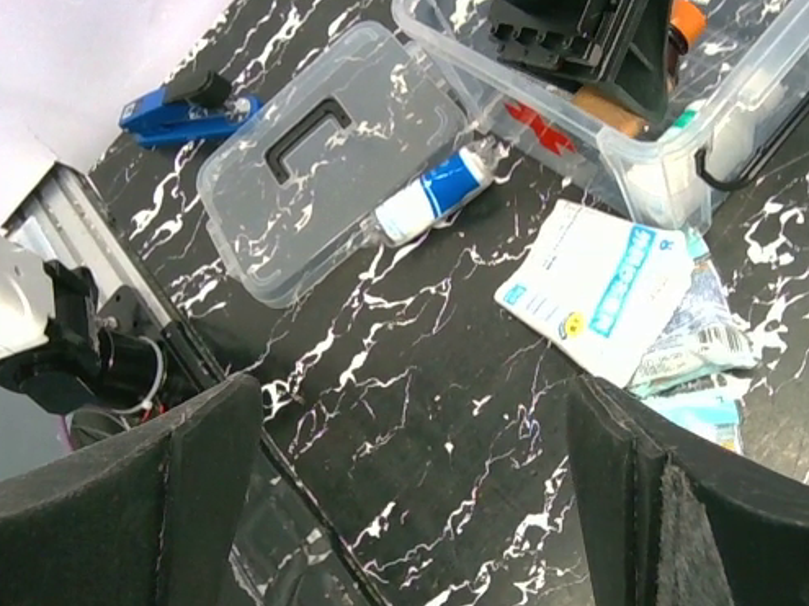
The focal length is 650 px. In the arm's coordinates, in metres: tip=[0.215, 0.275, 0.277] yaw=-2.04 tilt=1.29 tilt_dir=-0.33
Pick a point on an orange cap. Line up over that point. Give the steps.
Orange cap: at (687, 18)
Where the gripper would land: (615, 495)
Offset right in the picture: about 0.081 m
Offset up in the picture: about 0.253 m
Picture right, in the arm's axes = (cos(yaw), sin(yaw)) = (cos(-2.04), sin(-2.04)) = (-0.452, -0.892)
Picture up, in the arm's axes = (-sin(yaw), cos(yaw)) = (0.892, -0.452)
Move = offset right * picture right + offset up * picture up = 0.081 * (-0.452, -0.892) + 0.253 * (0.892, -0.452) = (0.189, -0.187) m
Goal = tip + move = (0.215, 0.275) + (0.189, -0.187) = (0.404, 0.088) m
Distance to move = sqrt(0.189^2 + (-0.187)^2) = 0.266 m
Lined up already (within 0.02 m)? 0.266 >= 0.02, so no
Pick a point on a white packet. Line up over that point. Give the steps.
White packet: at (600, 283)
Where the gripper would land: (615, 495)
Offset right in the picture: about 0.009 m (measured in the arm's xy plane; from this camera angle, the point appears left of the landing spot)
Offset up in the picture: about 0.120 m
Picture right, in the arm's axes = (cos(yaw), sin(yaw)) = (cos(-2.04), sin(-2.04)) = (-0.452, -0.892)
Picture up, in the arm's axes = (-sin(yaw), cos(yaw)) = (0.892, -0.452)
Move = offset right * picture right + offset up * picture up = 0.009 * (-0.452, -0.892) + 0.120 * (0.892, -0.452) = (0.103, -0.062) m
Goal = tip + move = (0.215, 0.275) + (0.103, -0.062) = (0.318, 0.213) m
Distance to move = sqrt(0.103^2 + (-0.062)^2) = 0.120 m
Lined up already (within 0.02 m)? 0.120 >= 0.02, so no
